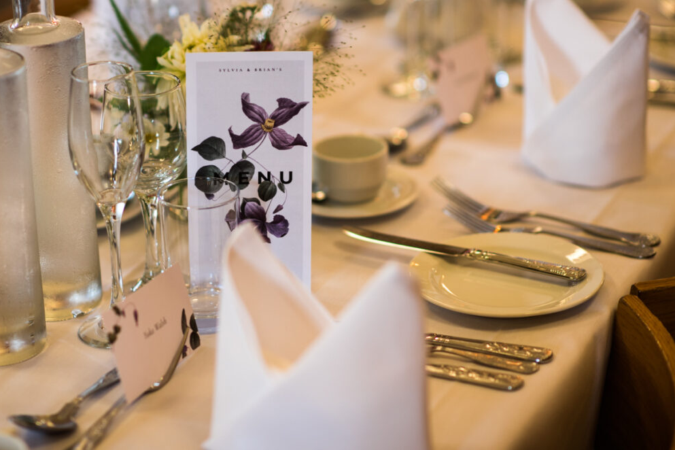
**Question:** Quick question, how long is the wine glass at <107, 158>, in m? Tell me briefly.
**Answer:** The real-world length of the wine glass at <107, 158> comes to approximately 0.195 m.

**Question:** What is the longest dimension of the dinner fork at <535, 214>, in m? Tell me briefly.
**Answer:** From one end to the other, the dinner fork at <535, 214> is roughly 0.198 m.

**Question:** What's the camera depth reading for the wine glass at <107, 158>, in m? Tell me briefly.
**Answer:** From the viewpoint of this photo, the wine glass at <107, 158> is 0.941 m away.

